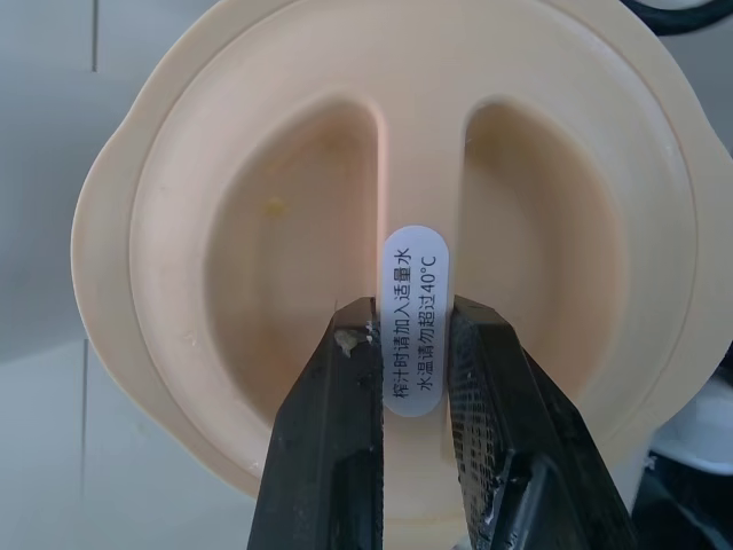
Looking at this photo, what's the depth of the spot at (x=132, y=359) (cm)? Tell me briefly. Seen from the camera, the spot at (x=132, y=359) lies at a depth of 10.0 cm.
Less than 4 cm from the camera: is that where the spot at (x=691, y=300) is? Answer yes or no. no
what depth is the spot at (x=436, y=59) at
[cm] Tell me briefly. The estimated depth of the spot at (x=436, y=59) from the camera is 8.4 cm.
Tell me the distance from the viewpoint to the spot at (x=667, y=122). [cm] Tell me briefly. From the lens, the spot at (x=667, y=122) is about 9.1 cm away.
